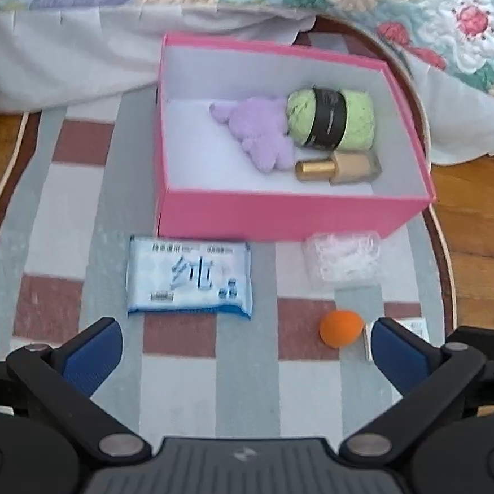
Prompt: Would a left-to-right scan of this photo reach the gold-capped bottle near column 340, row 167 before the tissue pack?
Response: no

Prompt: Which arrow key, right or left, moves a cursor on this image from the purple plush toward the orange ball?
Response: right

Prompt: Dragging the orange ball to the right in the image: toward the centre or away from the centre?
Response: away from the centre

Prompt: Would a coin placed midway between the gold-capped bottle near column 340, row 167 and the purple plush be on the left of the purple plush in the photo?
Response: no

